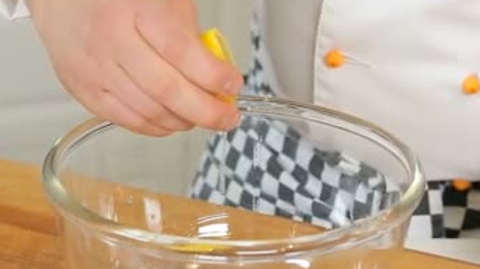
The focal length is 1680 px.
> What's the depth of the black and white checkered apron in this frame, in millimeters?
In camera coordinates, the black and white checkered apron has a depth of 1286 millimetres.
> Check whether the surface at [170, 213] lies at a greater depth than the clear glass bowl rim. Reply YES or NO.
YES
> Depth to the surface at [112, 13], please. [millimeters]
The scene depth at the surface at [112, 13] is 1048 millimetres.
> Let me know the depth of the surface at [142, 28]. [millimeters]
The z-distance from the camera to the surface at [142, 28] is 1036 millimetres.
